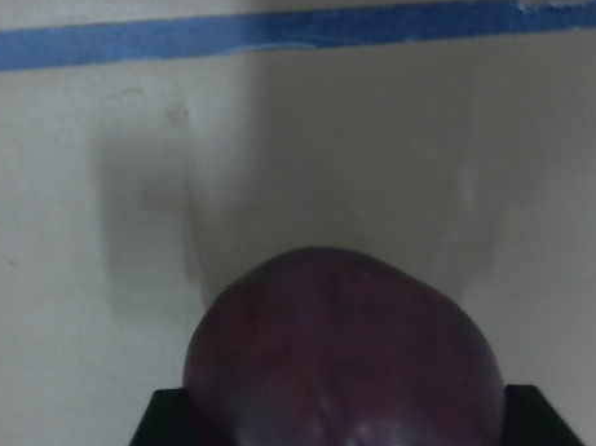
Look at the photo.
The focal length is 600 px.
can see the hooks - N.
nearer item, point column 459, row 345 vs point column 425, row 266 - Point column 459, row 345.
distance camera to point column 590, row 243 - 19 cm.
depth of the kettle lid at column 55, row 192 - Not visible.
